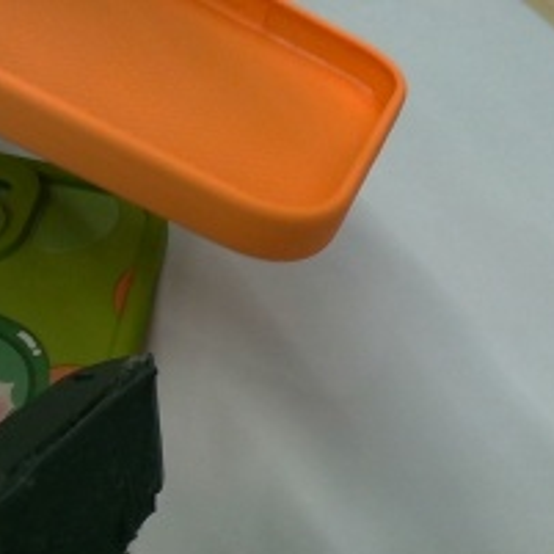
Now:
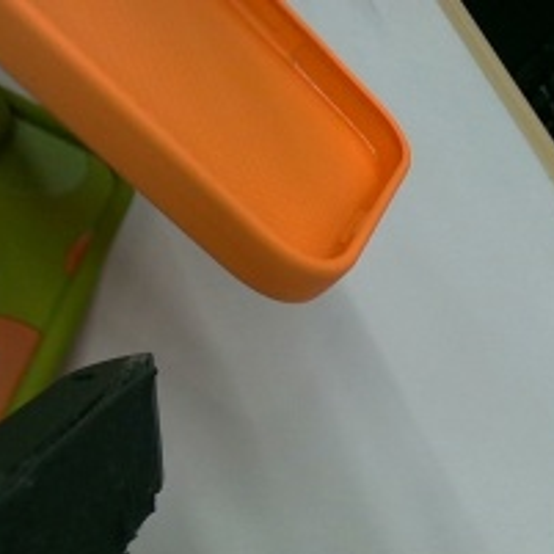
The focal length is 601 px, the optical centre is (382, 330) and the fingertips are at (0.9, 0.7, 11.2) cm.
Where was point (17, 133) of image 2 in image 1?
[56, 198]
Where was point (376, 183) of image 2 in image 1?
[373, 120]
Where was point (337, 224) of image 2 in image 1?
[330, 171]
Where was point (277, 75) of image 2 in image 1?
[250, 50]
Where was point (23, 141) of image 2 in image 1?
[65, 204]
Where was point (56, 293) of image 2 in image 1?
[110, 333]
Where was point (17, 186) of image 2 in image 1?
[59, 244]
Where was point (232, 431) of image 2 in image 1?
[320, 416]
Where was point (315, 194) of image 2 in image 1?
[302, 149]
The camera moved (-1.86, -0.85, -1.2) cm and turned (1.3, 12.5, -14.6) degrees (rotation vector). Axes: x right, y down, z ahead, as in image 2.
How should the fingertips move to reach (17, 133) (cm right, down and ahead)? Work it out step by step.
In image 1: (56, 198)
Lens distortion: small
Corrected for the turn = (56, 198) rotated by (-1.3, -12.5, 14.6) degrees = (-83, 86)
Shift in x = -83 - 17 = -100 px
Pixels from centre = -83 - 382 = -465 px
Depth = (focal length * move right - pixels from centre * move ahead) / shift = (601 * (-1.86) - (-465) * (-1.2)) / (-100) = (-1117.86 - 558) / (-100) = -1675.86 / (-100) = 16.8 cm
Right of the camera = (x - centre x) * depth / focal length = (17 - 382) * 16.8 / 601 = -10.2 cm
Down from the camera = (y - centre y) * depth / focal length = (133 - 330) * 16.8 / 601 = -5.5 cm
From the fingertips = (right, down, depth) - fingertips = (-10.2, -5.5, 16.8) - (0.9, 0.7, 11.2) = (-11.1, -6.2, 5.6) cm
Would the fingertips close on that exact spot? no
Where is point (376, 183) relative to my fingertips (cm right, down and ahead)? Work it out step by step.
In image 1: (373, 120)
Lens distortion: small
Corrected for the turn = (373, 120) rotated by (-1.3, -12.5, 14.6) degrees = (294, 119)
Shift in x = 294 - 376 = -82 px
Pixels from centre = 294 - 382 = -88 px
Depth = (focal length * move right - pixels from centre * move ahead) / shift = (601 * (-1.86) - (-88) * (-1.2)) / (-82) = (-1117.86 - 105.6) / (-82) = -1223.46 / (-82) = 14.9 cm
Right of the camera = (x - centre x) * depth / focal length = (376 - 382) * 14.9 / 601 = -0.1 cm
Down from the camera = (y - centre y) * depth / focal length = (183 - 330) * 14.9 / 601 = -3.6 cm
From the fingertips = (right, down, depth) - fingertips = (-0.1, -3.6, 14.9) - (0.9, 0.7, 11.2) = (-1.0, -4.3, 3.7) cm
Would the fingertips close on that exact spot? no
